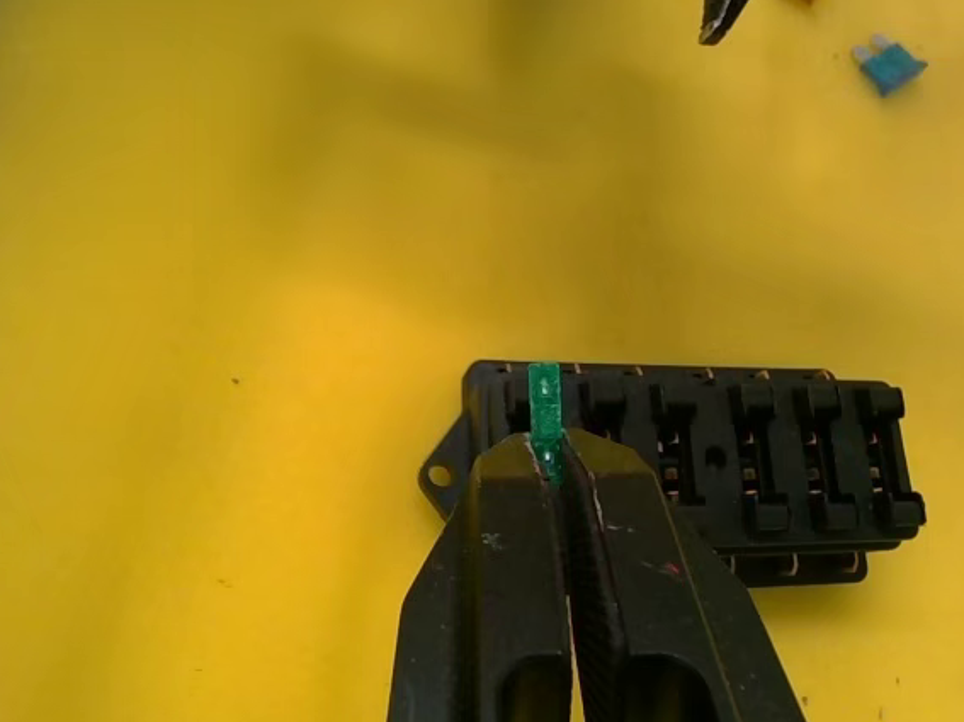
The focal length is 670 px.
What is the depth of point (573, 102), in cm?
17.8
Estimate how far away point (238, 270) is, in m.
0.148
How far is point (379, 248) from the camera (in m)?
0.155
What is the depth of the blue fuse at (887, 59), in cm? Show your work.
True span ≈ 1.7 cm
Edges: (872, 41), (907, 83)
Apparent span = √((907 - 872)² + (83 - 41)²) = 55 px
Distance = focal length · true span / apparent span = 670 · 1.7 / 55 = 20.7 cm
